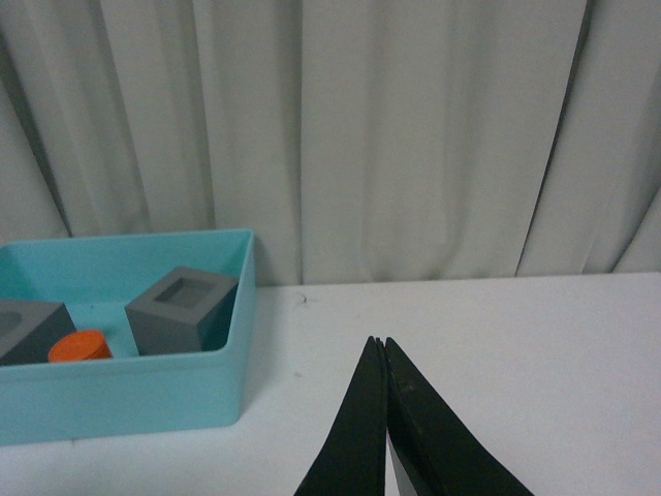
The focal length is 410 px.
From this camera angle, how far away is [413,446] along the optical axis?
69 millimetres

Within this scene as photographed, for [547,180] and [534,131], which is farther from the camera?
[547,180]

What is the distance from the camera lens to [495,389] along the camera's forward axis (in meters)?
0.437

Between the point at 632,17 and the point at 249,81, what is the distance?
0.404m

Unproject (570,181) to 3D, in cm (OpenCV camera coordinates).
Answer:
(30.5, -9.1, 52.1)

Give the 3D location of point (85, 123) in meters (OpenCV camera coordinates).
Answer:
(-0.279, -0.147, 0.462)

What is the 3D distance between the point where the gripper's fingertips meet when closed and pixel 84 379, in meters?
0.329

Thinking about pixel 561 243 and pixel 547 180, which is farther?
pixel 561 243

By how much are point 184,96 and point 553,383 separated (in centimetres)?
51.5

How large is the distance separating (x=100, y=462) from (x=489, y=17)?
1.895ft

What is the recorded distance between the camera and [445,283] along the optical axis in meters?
0.607

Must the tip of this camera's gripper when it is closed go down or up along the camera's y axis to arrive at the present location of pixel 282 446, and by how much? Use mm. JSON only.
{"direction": "down", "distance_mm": 156}

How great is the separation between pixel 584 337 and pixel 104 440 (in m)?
0.543

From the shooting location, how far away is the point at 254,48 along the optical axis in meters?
0.435

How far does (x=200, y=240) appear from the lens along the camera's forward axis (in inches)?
21.15

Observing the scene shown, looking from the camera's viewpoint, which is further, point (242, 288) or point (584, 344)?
point (584, 344)

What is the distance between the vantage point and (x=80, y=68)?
43.6 centimetres

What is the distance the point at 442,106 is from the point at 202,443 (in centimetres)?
44.3

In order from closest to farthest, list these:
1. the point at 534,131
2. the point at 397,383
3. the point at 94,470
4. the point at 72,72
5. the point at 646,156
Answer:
the point at 397,383 < the point at 94,470 < the point at 72,72 < the point at 534,131 < the point at 646,156

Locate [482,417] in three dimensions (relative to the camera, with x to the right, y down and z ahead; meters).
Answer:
(0.150, 0.164, 0.405)

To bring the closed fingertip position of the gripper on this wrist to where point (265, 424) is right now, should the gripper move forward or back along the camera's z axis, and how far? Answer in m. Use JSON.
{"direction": "forward", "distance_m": 0.298}

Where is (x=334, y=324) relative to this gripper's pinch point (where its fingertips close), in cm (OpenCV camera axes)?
(-0.5, 7.0, 42.6)

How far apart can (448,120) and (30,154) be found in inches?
20.07

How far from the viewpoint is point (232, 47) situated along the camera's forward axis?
42.9 cm

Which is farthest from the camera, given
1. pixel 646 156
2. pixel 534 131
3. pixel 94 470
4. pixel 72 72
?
pixel 646 156

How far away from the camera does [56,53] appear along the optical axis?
16.49 inches

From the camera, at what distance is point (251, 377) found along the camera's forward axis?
1.482 feet
